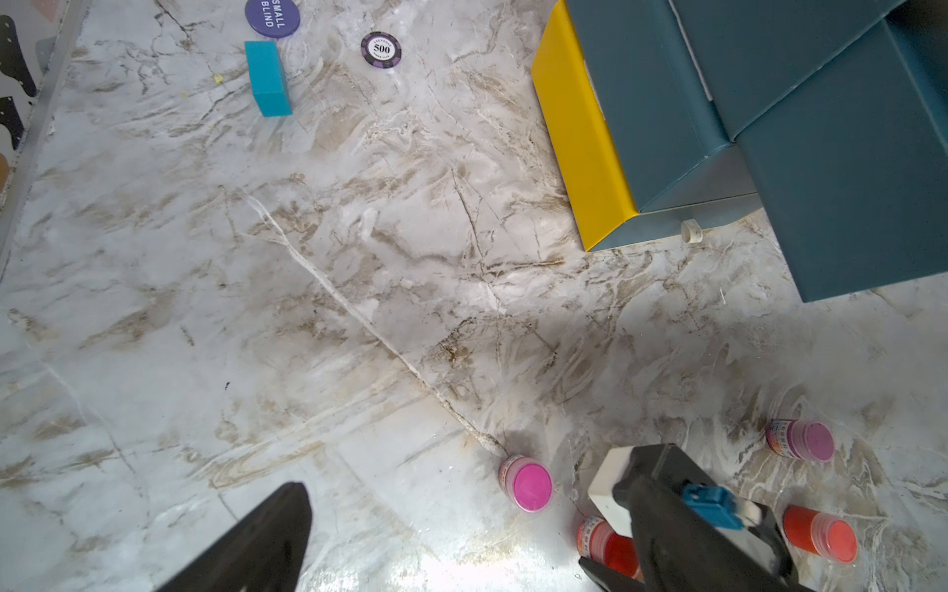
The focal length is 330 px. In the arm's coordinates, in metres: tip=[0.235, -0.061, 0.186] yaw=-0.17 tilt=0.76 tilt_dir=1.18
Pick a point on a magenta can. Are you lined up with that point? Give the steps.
Magenta can: at (525, 475)
Spot straight below the gripper: (424, 438)
Gap right in the image ≈ 0.071 m
Gap up in the image ≈ -0.022 m
Image right, in the arm's axes = (cos(yaw), sin(yaw)) = (cos(-0.17), sin(-0.17)) = (0.986, -0.169)
Image up, in the arm's axes = (-sin(yaw), cos(yaw)) = (0.169, 0.986)
Move = gap right × image right + gap up × image up = 0.071 × (0.986, -0.169) + (-0.022) × (0.169, 0.986) = (0.066, -0.034) m
Target = tip + move = (0.235, -0.061) + (0.066, -0.034) = (0.301, -0.095) m
Length of the move = √(0.066² + (-0.034)²) = 0.074 m
Lined up (within 0.02 m)? 0.074 ≥ 0.02, so no
